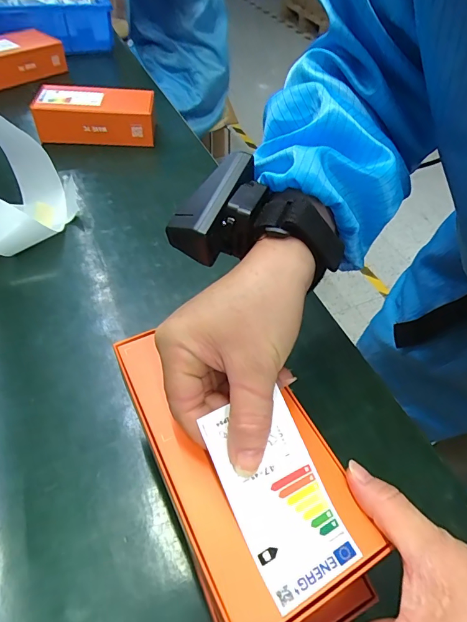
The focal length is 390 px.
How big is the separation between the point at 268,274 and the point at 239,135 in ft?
7.55

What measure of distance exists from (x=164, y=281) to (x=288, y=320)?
281 millimetres

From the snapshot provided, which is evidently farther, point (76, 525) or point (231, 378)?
point (76, 525)

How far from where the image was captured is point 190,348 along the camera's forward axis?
0.20 meters

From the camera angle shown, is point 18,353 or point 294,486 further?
point 18,353

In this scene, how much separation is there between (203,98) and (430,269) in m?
1.03

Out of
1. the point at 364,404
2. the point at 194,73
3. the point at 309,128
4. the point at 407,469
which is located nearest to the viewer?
the point at 309,128

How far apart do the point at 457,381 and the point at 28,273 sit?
0.51 meters

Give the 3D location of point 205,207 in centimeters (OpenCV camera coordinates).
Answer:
(-1.6, -6.0, 22.3)

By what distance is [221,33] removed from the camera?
1153 mm

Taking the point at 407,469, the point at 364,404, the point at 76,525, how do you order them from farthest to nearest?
1. the point at 364,404
2. the point at 407,469
3. the point at 76,525

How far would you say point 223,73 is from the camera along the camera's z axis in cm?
119.7

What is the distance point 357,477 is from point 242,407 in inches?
3.04

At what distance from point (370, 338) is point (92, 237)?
433 millimetres

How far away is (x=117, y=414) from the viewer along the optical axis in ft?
1.15

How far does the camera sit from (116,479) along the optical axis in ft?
1.04

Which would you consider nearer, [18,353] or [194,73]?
[18,353]

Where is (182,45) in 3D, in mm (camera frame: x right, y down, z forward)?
(-152, -796, 1139)

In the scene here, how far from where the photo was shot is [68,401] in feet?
1.18

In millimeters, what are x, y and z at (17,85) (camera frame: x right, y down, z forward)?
(-470, -493, 843)

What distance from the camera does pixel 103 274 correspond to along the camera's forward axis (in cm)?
46.0

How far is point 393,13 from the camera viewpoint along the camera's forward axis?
0.22 meters

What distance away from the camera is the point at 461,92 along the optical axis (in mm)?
216
